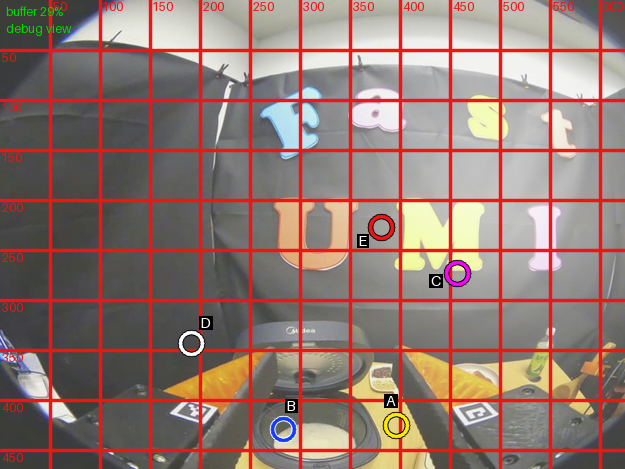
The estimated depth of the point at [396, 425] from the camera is 39 cm.
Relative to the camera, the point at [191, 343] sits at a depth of 83 cm.
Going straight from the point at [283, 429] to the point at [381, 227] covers 74 cm.
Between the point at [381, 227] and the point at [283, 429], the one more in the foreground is the point at [283, 429].
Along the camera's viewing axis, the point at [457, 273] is 76 cm out.
